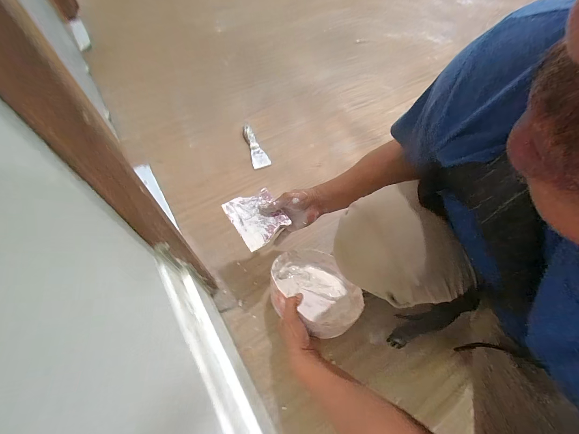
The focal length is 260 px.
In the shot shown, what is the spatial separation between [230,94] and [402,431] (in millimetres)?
1103

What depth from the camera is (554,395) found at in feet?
0.91

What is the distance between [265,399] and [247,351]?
0.317 ft

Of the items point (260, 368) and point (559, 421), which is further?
point (260, 368)

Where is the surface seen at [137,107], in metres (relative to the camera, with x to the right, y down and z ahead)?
(-0.551, -0.394, 0.929)

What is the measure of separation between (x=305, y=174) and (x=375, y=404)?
640 millimetres

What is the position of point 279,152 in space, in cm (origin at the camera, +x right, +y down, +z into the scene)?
(-3.6, -22.3, 88.2)

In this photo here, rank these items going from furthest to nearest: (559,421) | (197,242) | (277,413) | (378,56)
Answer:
(378,56)
(197,242)
(277,413)
(559,421)

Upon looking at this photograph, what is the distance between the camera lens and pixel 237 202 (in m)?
0.56

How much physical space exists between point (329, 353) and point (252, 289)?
0.752 ft

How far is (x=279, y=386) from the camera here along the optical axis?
21.11 inches

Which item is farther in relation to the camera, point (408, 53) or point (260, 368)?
point (408, 53)

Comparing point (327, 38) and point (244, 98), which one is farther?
point (327, 38)

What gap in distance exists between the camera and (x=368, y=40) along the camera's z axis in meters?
1.27

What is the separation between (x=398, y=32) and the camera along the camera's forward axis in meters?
1.31

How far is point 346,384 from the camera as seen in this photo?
0.38 meters

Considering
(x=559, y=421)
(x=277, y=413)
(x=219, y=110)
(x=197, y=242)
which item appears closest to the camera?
(x=559, y=421)

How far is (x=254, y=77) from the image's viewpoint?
108.0 cm

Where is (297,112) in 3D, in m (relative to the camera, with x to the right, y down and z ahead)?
(0.033, -0.404, 0.995)

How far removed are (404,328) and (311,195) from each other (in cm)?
33.6

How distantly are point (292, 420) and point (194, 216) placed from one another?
1.785 feet

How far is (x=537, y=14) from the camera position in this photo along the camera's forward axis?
18.8 cm

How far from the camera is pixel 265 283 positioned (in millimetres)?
647
